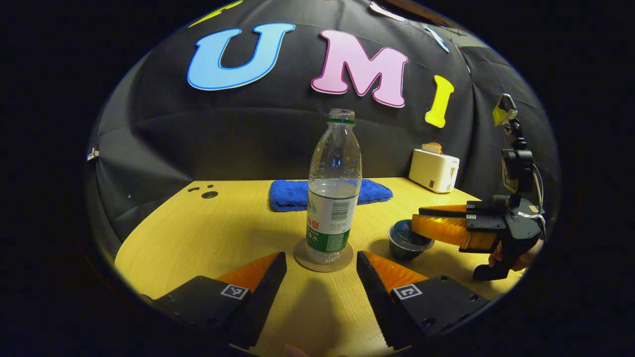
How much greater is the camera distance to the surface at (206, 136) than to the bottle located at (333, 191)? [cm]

Approximately 21.3 centimeters.

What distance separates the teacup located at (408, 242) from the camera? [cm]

Roughly 18.1 centimeters.

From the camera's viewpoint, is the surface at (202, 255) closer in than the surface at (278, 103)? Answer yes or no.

Yes

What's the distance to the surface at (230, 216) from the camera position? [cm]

The surface at (230, 216) sits about 30.4 centimeters away.

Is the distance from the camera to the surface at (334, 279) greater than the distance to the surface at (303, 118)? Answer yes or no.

No

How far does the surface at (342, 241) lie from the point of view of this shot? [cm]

Depth: 18.8 centimeters.

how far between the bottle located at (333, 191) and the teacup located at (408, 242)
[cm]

Approximately 14.2 centimeters.

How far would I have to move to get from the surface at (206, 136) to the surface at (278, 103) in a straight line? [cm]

Looks like 24.1 centimeters.

